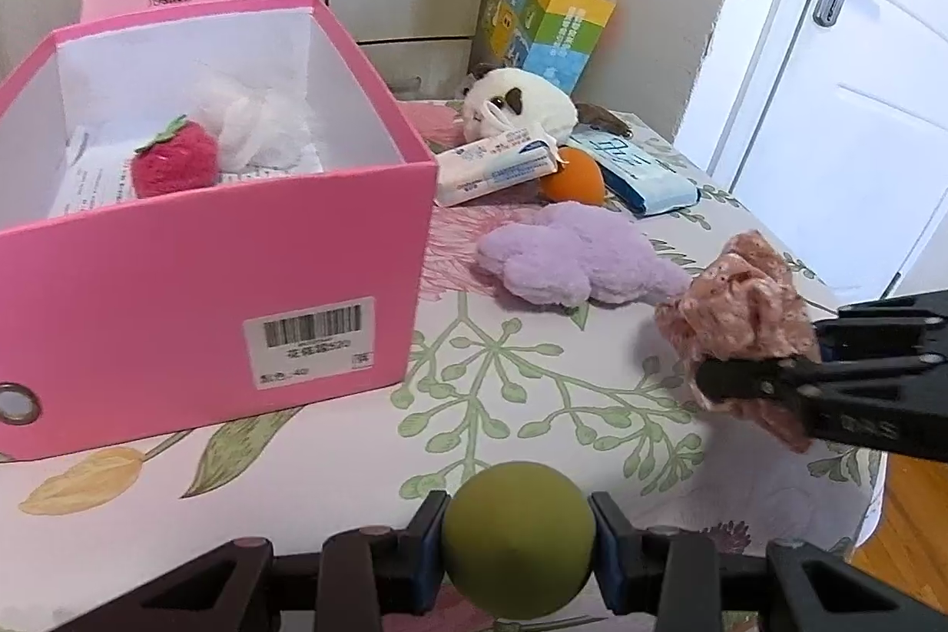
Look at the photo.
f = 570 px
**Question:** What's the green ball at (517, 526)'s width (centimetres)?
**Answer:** 3.1

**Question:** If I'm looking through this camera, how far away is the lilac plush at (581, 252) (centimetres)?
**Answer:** 29.9

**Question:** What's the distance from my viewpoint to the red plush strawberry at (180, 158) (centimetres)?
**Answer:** 28.9

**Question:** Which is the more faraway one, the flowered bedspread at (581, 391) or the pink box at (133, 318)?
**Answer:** flowered bedspread

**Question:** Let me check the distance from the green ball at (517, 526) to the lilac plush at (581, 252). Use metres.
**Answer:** 0.213

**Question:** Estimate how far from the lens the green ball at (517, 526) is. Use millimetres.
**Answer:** 111

